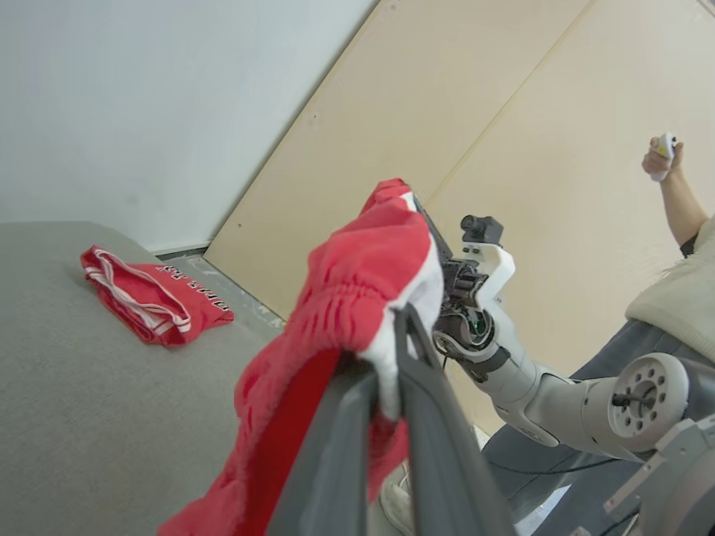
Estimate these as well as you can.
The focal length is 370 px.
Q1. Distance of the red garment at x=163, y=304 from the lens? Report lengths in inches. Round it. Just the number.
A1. 21

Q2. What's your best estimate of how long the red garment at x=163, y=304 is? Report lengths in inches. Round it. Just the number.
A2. 8

